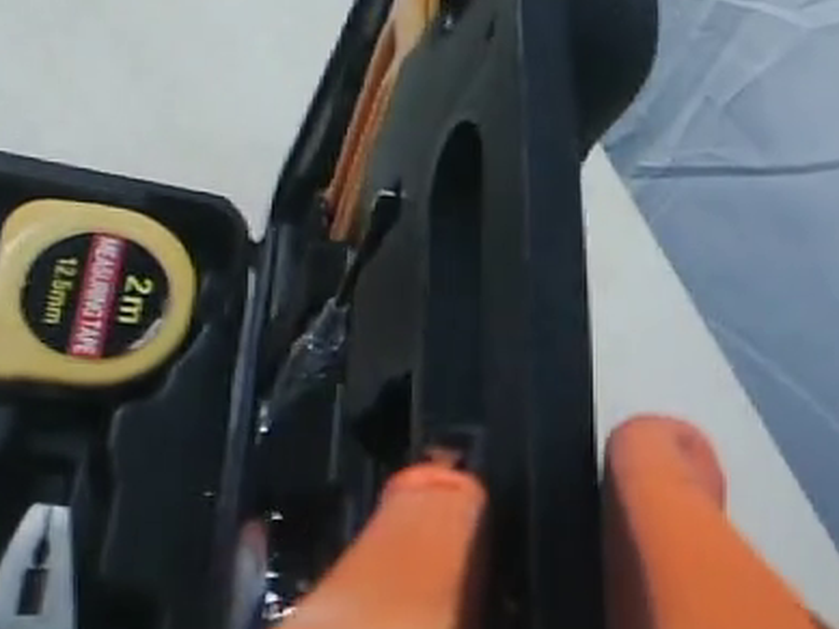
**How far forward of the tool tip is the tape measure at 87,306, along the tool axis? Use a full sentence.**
The axial distance from the jaws to the tape measure at 87,306 is 180 mm.

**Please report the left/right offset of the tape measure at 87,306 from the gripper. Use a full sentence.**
The sideways correction needed to align the end effector with the tape measure at 87,306 is 132 mm left.

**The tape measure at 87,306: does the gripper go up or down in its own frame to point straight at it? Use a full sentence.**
In the gripper's own frame, the vertical direction toward the tape measure at 87,306 is down.

